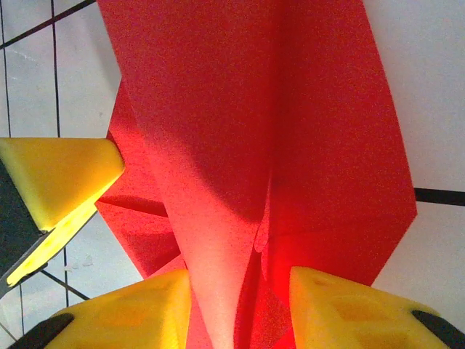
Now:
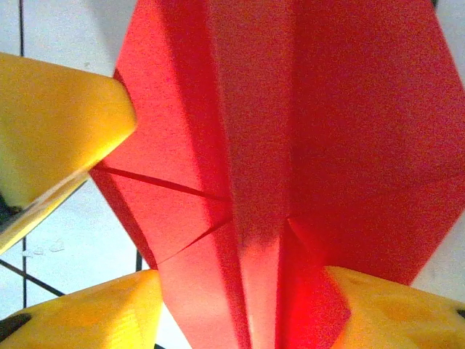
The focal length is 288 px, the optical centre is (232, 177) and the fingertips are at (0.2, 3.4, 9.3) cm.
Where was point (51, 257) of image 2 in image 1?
[84, 270]
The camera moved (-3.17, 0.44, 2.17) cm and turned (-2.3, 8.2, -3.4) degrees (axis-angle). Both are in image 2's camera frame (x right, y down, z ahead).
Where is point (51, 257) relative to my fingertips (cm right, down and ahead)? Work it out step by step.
Match in image 1: (84, 270)
Lens distortion: small
Without the rotation = (84, 270) rotated by (2.3, -8.2, 3.4) degrees = (24, 254)
Shift in x = 24 − 51 = -27 px
Pixels from centre = 24 − 232 = -208 px
Depth = (focal length × move right − pixels from centre × move ahead) ÷ shift = (288 × (-3.17) − (-208) × 2.17) ÷ (-27) = (-912.96 − (-451.36)) ÷ (-27) = -461.6 ÷ (-27) = 17.1 cm
Right of the camera ≈ -10.9 cm
Down from the camera ≈ 4.8 cm
Offset = (right, down, depth) − fingertips = (-10.9, 4.8, 17.1) − (0.2, 3.4, 9.3) = (-11.1, 1.4, 7.8) cm
Would the fingertips close on that exact spot? no
